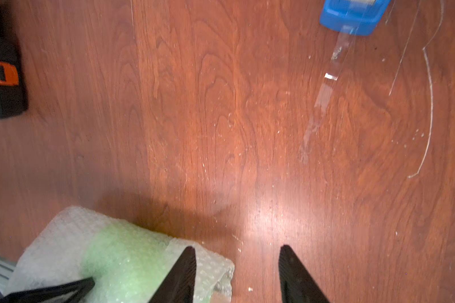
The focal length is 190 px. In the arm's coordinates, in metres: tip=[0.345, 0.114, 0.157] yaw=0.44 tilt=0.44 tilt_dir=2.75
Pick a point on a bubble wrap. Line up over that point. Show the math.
Bubble wrap: pixel (87, 244)
Where the gripper would land: (276, 176)
Offset right in the image ≈ -0.248 m
Offset up in the image ≈ -0.098 m
Image right, in the arm's axes = (cos(yaw), sin(yaw)) = (cos(0.44), sin(0.44)) = (0.905, 0.426)
Image up, in the arm's axes = (-sin(yaw), cos(yaw)) = (-0.426, 0.905)
Move = offset right * image right + offset up * image up = -0.248 * (0.905, 0.426) + (-0.098) * (-0.426, 0.905) = (-0.183, -0.194) m
New position = tip + move = (0.345, 0.114) + (-0.183, -0.194) = (0.162, -0.080) m
Distance to move = sqrt((-0.183)^2 + (-0.194)^2) = 0.267 m
Already lined up (within 0.02 m)? 0.267 >= 0.02, so no
